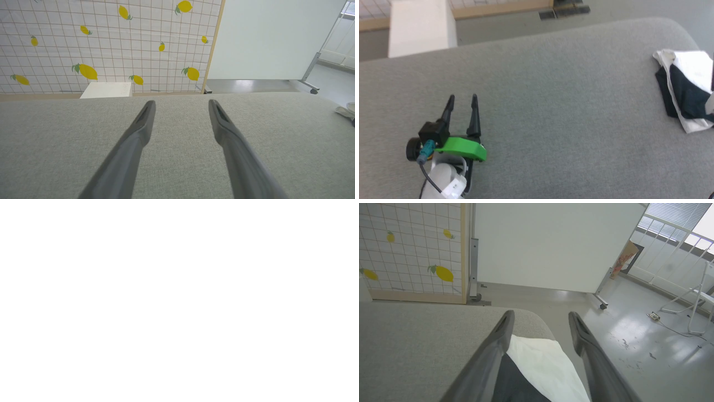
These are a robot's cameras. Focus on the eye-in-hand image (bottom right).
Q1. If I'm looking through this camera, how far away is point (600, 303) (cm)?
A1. 141.9 cm from the camera.

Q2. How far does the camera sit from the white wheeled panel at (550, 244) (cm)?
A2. 97.9 cm, roughly.

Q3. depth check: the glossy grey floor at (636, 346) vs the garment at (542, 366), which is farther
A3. The glossy grey floor is further.

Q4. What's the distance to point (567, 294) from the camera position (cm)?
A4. It's about 141.8 cm away.

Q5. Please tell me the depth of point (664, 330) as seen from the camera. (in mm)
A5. Somewhere near 1292 mm.

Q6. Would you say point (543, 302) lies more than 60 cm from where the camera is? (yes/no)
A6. yes

